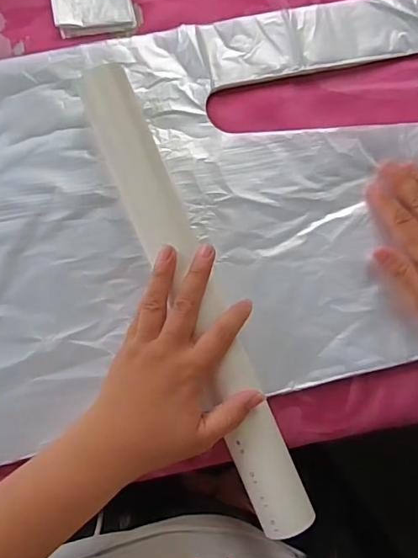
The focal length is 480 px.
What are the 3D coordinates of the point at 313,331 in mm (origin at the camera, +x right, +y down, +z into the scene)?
(83, 42, 380)

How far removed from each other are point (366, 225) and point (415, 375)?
0.422 feet

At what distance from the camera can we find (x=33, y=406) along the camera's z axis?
1.151ft

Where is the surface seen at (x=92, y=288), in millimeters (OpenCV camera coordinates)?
(-91, 8, 368)

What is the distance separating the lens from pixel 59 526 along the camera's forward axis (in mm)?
291

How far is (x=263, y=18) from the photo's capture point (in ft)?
1.345

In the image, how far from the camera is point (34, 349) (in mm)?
360

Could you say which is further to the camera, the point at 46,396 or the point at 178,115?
the point at 178,115

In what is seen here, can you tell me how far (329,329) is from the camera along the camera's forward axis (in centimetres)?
38.0

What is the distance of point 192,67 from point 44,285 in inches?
8.34

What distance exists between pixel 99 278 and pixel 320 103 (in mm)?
233

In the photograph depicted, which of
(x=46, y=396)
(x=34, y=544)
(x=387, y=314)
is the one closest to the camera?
(x=34, y=544)

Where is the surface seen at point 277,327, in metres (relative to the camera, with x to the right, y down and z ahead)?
(0.054, 0.039, 0.381)

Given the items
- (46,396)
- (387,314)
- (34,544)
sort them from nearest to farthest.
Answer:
(34,544)
(46,396)
(387,314)

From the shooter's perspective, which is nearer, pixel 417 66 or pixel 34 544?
pixel 34 544

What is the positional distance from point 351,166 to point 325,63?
0.089 m

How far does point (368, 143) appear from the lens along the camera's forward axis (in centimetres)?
40.2

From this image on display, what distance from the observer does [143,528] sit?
0.383m

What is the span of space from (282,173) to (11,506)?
0.307m

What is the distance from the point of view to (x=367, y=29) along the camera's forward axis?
0.416 meters

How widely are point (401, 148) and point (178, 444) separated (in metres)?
0.294

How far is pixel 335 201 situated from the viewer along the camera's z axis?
1.307 ft

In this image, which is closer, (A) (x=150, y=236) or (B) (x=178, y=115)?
(A) (x=150, y=236)
